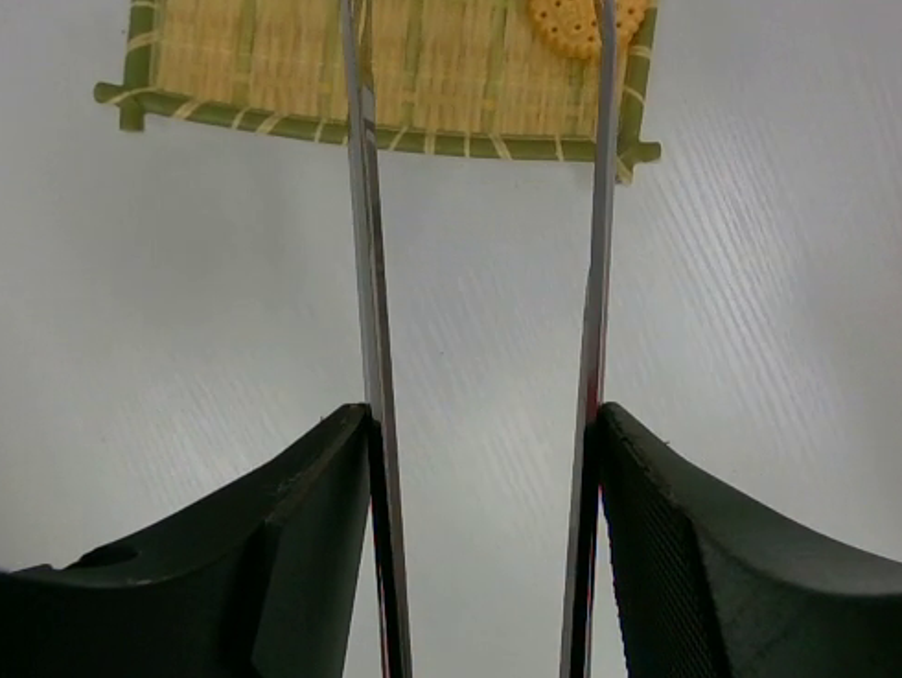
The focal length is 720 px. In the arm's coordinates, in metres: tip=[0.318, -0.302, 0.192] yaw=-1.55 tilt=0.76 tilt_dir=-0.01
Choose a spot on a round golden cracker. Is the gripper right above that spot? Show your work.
Round golden cracker: pixel (562, 10)
Spot straight below the gripper: (474, 327)
Gap right in the image ~ 0.037 m
Gap up in the image ~ 0.128 m
Image right, in the arm's axes = (cos(yaw), sin(yaw)) = (cos(-1.55), sin(-1.55)) = (0.021, -1.000)
Image up, in the arm's axes = (-sin(yaw), cos(yaw)) = (1.000, 0.021)
Move = gap right * image right + gap up * image up = 0.037 * (0.021, -1.000) + 0.128 * (1.000, 0.021) = (0.129, -0.034) m
New position = tip + move = (0.318, -0.302) + (0.129, -0.034) = (0.447, -0.336) m
Length of the move = sqrt(0.129**2 + (-0.034)**2) = 0.133 m
Lined up (within 0.02 m)? 0.133 >= 0.02, so no
